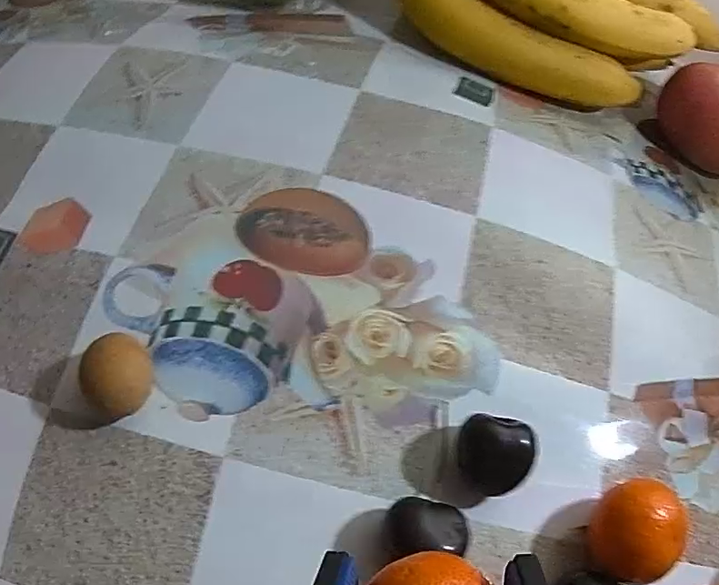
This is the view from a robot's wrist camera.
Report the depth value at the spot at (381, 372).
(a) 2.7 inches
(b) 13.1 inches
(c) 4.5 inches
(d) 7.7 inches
d
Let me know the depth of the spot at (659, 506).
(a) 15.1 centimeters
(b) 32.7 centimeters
a
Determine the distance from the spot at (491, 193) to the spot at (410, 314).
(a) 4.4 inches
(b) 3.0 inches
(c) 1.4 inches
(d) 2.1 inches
b
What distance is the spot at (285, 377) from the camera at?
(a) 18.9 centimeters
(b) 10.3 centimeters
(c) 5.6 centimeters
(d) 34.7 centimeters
a
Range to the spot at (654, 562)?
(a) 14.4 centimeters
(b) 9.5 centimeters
a
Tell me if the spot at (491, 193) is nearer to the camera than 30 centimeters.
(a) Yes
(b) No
a
